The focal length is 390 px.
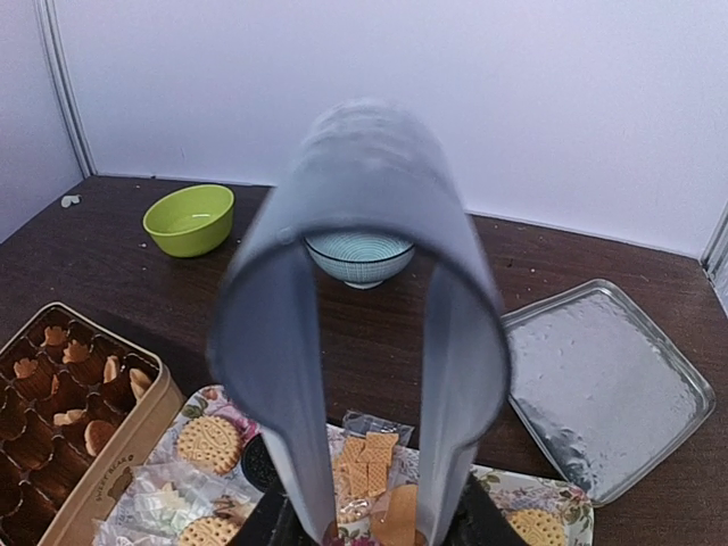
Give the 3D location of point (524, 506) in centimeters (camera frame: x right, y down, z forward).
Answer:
(10.0, 15.2, 20.3)

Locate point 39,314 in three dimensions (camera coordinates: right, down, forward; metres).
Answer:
(-0.311, 0.042, 0.269)

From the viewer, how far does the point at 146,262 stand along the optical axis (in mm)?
418

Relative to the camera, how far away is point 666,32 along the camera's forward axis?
0.292 m

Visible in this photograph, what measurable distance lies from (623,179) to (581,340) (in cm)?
24.9

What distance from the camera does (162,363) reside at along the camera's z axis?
235 mm

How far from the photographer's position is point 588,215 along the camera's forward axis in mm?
465

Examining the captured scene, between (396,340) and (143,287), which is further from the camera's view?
(143,287)

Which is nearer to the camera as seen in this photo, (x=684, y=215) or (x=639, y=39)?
(x=639, y=39)

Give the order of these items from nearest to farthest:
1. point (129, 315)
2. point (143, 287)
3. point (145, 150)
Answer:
point (129, 315) < point (143, 287) < point (145, 150)

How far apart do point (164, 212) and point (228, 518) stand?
0.367 meters

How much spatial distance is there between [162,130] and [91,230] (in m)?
0.216

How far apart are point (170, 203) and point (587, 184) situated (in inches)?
21.10

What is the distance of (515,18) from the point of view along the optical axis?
34.9 cm

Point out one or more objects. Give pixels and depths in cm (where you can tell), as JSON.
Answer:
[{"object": "lime-green bowl", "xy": [188, 218]}, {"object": "shallow silvery tray", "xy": [609, 393], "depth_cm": 27.0}]

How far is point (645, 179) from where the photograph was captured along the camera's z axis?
0.406 metres

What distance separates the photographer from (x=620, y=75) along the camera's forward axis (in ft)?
1.132

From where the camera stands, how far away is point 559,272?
0.395 metres
